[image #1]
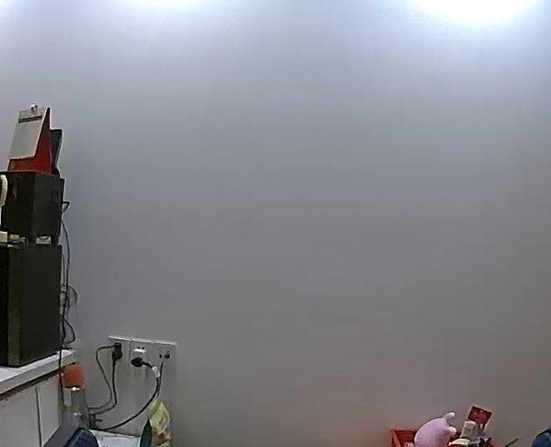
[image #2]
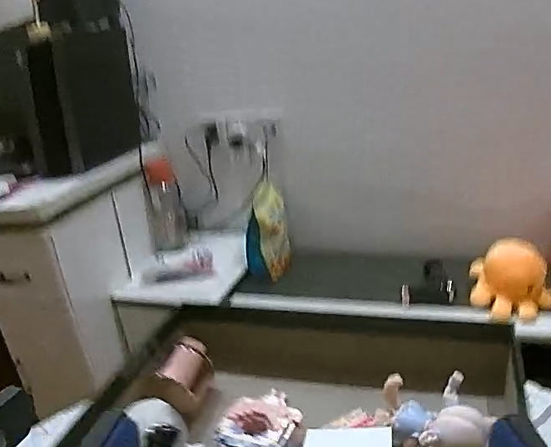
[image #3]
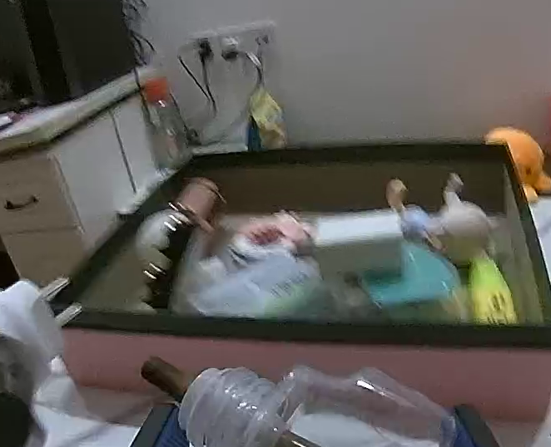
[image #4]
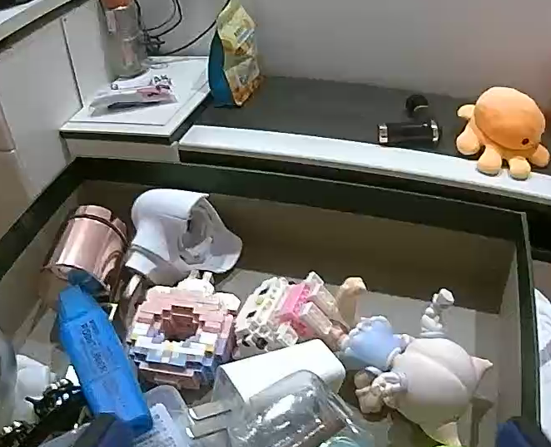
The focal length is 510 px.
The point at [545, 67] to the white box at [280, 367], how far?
1.1 m
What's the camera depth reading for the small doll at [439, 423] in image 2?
0.3 m
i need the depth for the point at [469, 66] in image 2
1.1 m
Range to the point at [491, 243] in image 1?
1.6 m
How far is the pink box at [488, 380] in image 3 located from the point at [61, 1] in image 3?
1.3 m
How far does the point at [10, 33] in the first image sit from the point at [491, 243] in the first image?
2.0 m
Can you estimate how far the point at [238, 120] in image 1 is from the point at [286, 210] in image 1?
0.3 m
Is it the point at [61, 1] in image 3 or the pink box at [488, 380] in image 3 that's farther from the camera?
the point at [61, 1] in image 3
